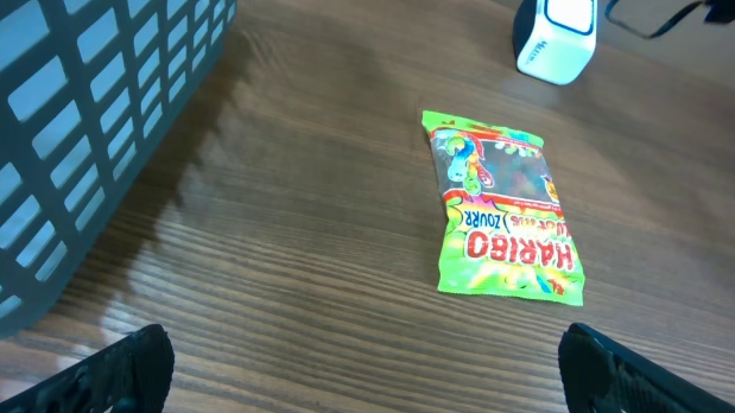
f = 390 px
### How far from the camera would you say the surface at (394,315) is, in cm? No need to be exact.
29 centimeters.

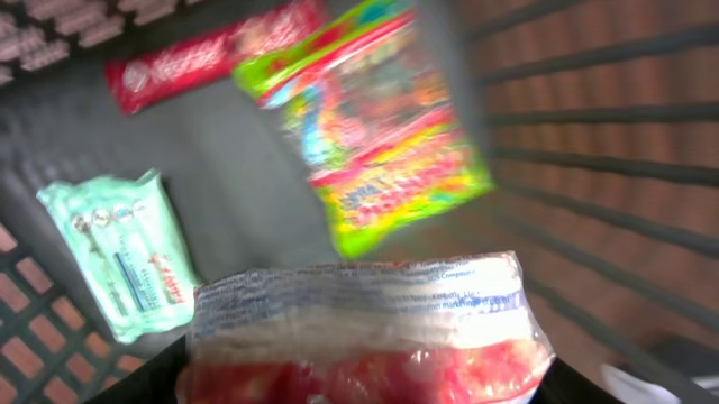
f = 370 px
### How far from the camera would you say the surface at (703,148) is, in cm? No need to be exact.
18 centimeters.

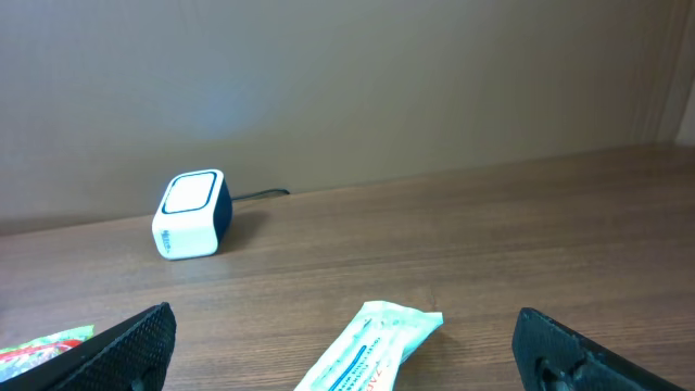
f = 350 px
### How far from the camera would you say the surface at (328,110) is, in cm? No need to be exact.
58 centimeters.

